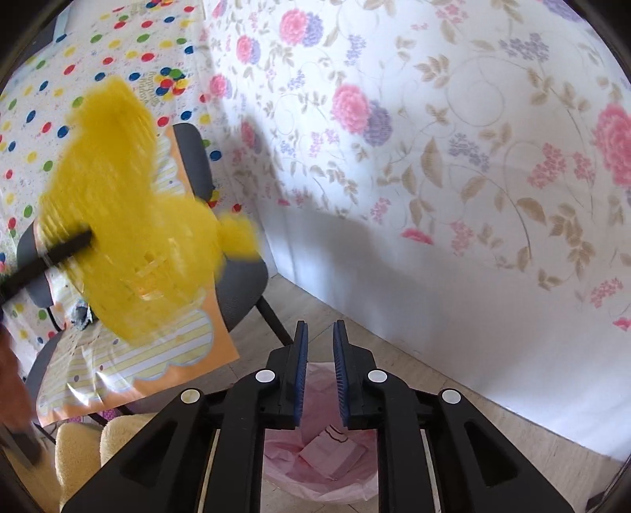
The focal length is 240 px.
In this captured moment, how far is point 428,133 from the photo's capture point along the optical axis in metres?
0.338

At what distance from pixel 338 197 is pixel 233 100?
608mm

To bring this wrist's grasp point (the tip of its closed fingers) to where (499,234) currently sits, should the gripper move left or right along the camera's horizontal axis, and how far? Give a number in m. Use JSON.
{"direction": "right", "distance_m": 0.304}

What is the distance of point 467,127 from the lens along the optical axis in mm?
277

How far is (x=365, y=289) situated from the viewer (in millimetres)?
737

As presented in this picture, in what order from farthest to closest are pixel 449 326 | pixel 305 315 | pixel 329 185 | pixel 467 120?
1. pixel 305 315
2. pixel 329 185
3. pixel 449 326
4. pixel 467 120

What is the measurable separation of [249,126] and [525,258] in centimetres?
91.1

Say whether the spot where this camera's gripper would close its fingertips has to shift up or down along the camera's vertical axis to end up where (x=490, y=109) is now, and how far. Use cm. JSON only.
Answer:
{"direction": "up", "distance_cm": 26.7}

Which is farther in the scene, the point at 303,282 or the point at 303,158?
the point at 303,282

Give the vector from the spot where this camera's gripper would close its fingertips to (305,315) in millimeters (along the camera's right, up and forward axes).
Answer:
(-45, -145, 826)

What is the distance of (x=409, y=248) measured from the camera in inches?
20.47

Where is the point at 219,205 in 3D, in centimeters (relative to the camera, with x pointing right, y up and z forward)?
(-37.7, 24.7, 87.8)

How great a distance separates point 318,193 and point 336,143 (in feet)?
0.606

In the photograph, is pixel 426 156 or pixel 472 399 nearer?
pixel 426 156

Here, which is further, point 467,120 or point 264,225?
point 264,225

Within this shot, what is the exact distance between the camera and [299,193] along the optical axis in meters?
0.758

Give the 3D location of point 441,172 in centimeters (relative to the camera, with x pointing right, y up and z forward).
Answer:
(21.6, 16.7, 36.2)

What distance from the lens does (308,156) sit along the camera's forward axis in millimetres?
626

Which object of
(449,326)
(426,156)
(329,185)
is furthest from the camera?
(329,185)

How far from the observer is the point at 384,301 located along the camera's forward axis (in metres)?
0.692

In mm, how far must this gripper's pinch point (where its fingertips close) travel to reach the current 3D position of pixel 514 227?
370

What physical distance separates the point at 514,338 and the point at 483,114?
426 millimetres

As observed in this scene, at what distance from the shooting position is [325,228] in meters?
0.750

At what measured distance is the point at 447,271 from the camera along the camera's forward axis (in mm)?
461

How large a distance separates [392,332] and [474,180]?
0.534 metres

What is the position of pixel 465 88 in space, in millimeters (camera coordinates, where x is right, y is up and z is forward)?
(221, 268, 238)

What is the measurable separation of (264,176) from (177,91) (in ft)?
1.625
